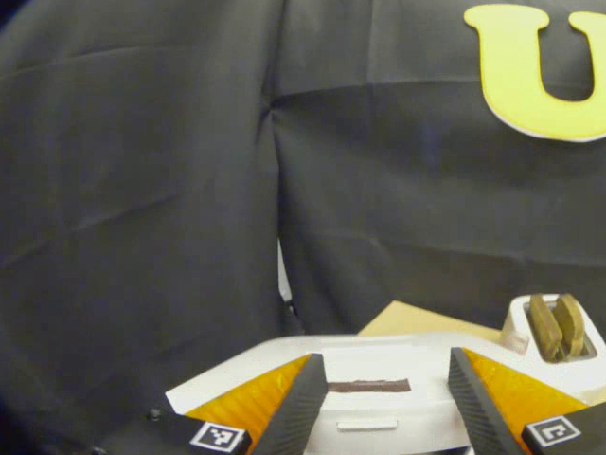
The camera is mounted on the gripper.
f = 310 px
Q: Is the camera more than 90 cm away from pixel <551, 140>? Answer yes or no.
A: No
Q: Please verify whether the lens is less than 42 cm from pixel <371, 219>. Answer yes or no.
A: No
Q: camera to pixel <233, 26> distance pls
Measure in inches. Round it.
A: The camera is 26 in from pixel <233, 26>.
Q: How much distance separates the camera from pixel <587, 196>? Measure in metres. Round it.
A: Pixel <587, 196> sits about 0.38 m away.
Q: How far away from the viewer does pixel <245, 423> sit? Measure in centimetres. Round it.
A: I'd estimate 9 cm.
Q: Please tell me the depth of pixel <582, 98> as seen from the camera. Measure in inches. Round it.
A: Pixel <582, 98> sits about 13 in away.
